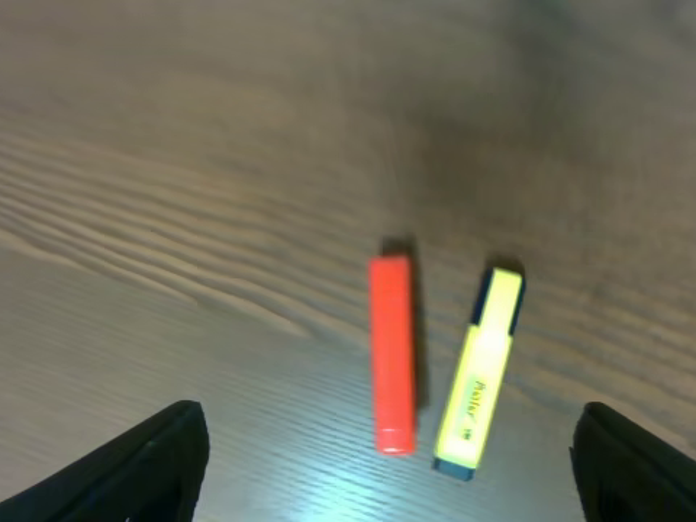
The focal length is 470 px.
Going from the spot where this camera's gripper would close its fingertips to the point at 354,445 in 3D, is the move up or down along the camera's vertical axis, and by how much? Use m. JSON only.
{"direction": "down", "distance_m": 0.075}

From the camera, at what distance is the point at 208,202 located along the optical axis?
0.309 metres

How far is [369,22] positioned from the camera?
11.93 inches

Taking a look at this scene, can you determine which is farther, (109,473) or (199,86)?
(199,86)

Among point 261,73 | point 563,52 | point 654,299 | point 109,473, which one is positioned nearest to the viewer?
point 109,473

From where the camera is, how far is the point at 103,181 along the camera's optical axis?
0.324 metres

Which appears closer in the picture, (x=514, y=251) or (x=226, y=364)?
(x=514, y=251)

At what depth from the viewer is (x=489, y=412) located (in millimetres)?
251

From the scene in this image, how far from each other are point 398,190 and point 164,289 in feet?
0.526

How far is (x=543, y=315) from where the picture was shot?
0.265m

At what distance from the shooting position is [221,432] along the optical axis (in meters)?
0.292

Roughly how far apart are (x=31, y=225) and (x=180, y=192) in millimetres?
107

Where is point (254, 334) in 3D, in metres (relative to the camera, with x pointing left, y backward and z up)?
(0.057, -0.295, -0.045)

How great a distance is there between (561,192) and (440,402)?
0.470ft

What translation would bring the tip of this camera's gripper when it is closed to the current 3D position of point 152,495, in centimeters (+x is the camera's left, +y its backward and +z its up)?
(3.9, 1.5, -0.5)

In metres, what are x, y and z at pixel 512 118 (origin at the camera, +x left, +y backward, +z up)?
(-0.101, -0.280, 0.087)

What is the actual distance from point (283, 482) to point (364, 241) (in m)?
0.151

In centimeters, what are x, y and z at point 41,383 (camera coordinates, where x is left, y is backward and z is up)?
(19.6, -31.7, -7.9)

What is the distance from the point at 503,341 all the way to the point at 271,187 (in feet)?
0.553

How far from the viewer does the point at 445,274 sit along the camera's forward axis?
27.7cm

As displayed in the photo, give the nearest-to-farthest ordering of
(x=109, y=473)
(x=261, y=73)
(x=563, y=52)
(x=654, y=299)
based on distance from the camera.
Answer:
(x=109, y=473), (x=654, y=299), (x=563, y=52), (x=261, y=73)

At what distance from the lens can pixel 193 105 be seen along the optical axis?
0.319 meters

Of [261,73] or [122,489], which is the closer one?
[122,489]

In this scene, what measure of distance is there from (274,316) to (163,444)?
21.3 cm

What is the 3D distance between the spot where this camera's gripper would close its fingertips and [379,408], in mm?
150

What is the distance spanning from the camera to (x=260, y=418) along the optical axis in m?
0.288

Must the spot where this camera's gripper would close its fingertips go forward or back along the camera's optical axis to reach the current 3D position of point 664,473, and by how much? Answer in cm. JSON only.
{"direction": "back", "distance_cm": 3.2}
